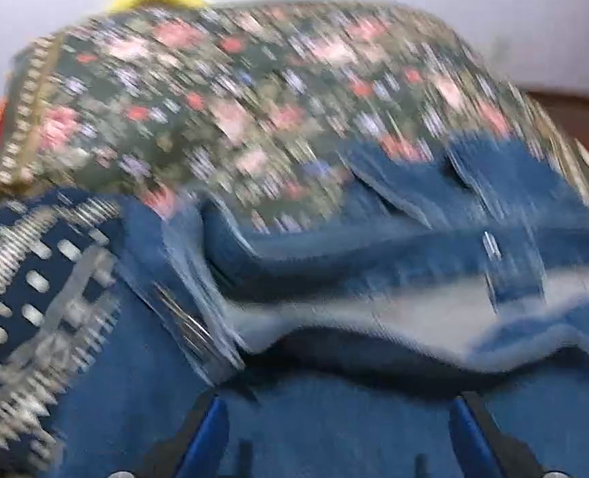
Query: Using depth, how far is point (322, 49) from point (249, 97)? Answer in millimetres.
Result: approx 128 mm
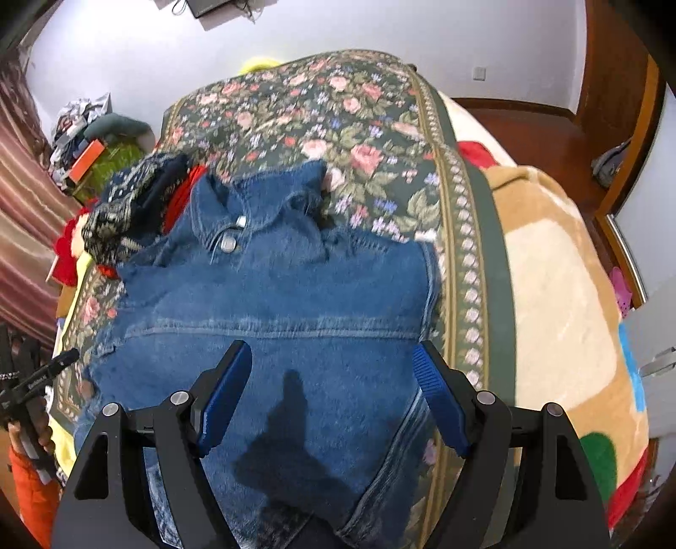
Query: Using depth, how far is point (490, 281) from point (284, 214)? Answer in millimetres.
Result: approx 205 mm
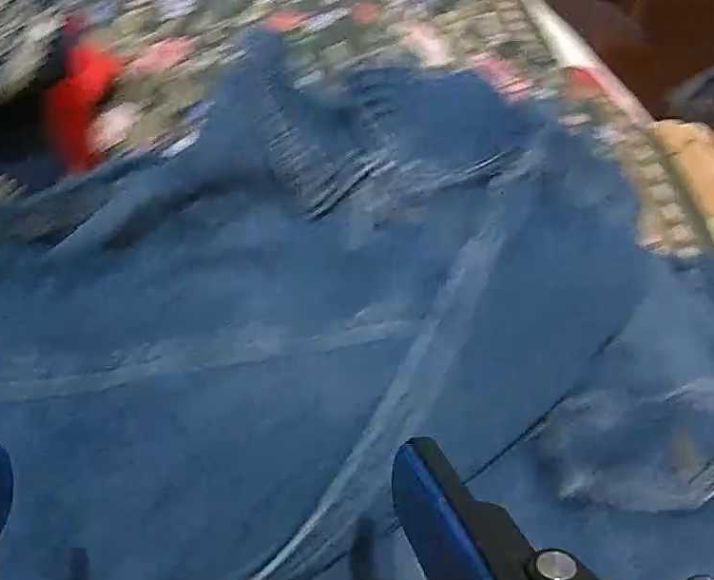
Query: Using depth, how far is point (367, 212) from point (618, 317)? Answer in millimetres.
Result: approx 139 mm
